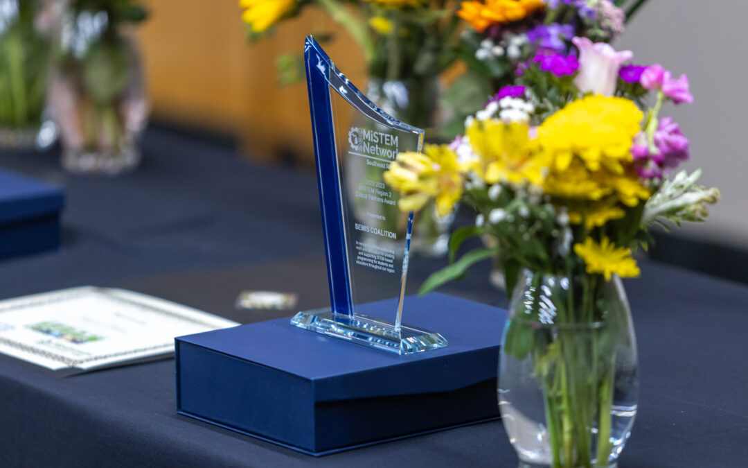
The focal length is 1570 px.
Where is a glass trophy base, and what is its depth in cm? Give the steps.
Pixel: (368, 333)
Edge pixels: (291, 319), (445, 346)
Size in pixels = sqrt((445 - 291)^2 + (346 - 319)^2) = 156 px
Real size ≈ 11.4 cm
Depth = focal length * real size / size in pixels = 1570 * 11.4 / 156 = 114.7 cm
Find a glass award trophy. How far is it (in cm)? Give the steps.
Pixel: (361, 213)
Edge pixels: (311, 38), (379, 348)
Size in pixels = sqrt((379 - 311)^2 + (348 - 38)^2) = 317 px
Real size ≈ 23.3 cm
Depth = focal length * real size / size in pixels = 1570 * 23.3 / 317 = 115.4 cm
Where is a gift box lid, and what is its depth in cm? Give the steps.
Pixel: (376, 365)
Edge pixels: (179, 340), (497, 347)
Size in pixels = sqrt((497 - 179)^2 + (347 - 340)^2) = 318 px
Real size ≈ 22.7 cm
Depth = focal length * real size / size in pixels = 1570 * 22.7 / 318 = 112.1 cm
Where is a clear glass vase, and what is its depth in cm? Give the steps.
Pixel: (426, 118)
Edge pixels: (403, 80), (430, 255)
Size in pixels = sqrt((430 - 403)^2 + (255 - 80)^2) = 177 px
Real size ≈ 19.6 cm
Depth = focal length * real size / size in pixels = 1570 * 19.6 / 177 = 173.9 cm
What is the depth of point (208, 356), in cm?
112.9
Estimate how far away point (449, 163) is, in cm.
95.7
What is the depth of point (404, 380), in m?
1.088
